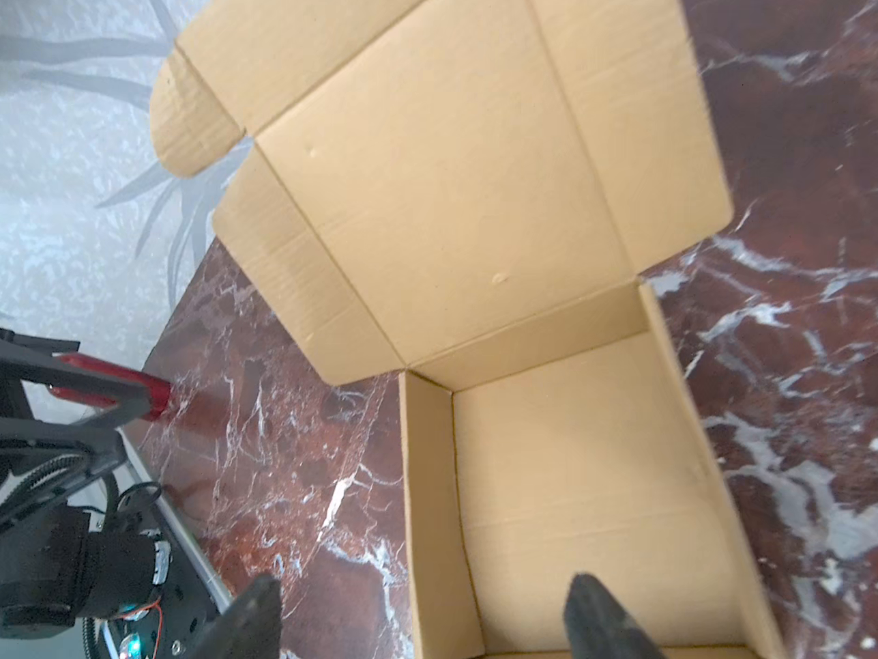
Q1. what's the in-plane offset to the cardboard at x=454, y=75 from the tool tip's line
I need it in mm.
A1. Right 19 mm, up 90 mm

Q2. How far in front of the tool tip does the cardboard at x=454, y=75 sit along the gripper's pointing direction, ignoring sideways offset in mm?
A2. 160 mm

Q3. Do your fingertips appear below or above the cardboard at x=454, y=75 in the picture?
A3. Below

